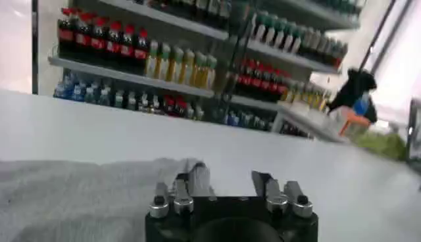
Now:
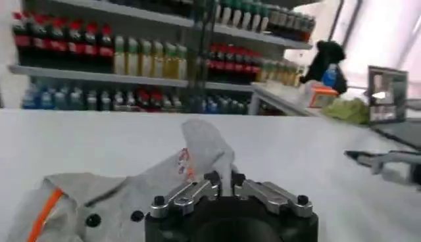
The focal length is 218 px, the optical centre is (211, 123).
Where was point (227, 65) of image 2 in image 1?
[255, 81]
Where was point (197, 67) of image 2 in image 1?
[226, 80]
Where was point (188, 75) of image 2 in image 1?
[215, 86]
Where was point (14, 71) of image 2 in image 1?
[52, 62]
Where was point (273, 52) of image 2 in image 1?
[300, 73]
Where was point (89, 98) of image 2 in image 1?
[117, 97]
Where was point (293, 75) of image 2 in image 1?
[319, 99]
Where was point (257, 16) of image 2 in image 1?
[290, 36]
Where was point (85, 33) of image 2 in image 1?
[123, 35]
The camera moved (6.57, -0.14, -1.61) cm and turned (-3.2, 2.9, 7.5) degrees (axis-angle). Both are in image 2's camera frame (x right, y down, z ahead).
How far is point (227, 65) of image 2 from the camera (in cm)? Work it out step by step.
In image 1: (255, 81)
Lens distortion: small
Corrected for the turn = (255, 81) rotated by (3.2, -2.9, -7.5) degrees = (237, 64)
Shift in x = 237 - 227 = 10 px
Pixels from centre = 237 - 211 = 26 px
Depth = (focal length * move right - pixels from centre * move ahead) / shift = (218 * 6.57 - 26 * (-1.61)) / 10 = (1432.26 - (-41.86)) / 10 = 1474.12 / 10 = 147.4 cm
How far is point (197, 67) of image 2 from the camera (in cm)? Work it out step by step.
In image 1: (226, 80)
Lens distortion: small
Corrected for the turn = (226, 80) rotated by (3.2, -2.9, -7.5) degrees = (208, 66)
Shift in x = 208 - 197 = 11 px
Pixels from centre = 208 - 211 = -3 px
Depth = (focal length * move right - pixels from centre * move ahead) / shift = (218 * 6.57 - (-3) * (-1.61)) / 11 = (1432.26 - 4.83) / 11 = 1427.43 / 11 = 129.8 cm
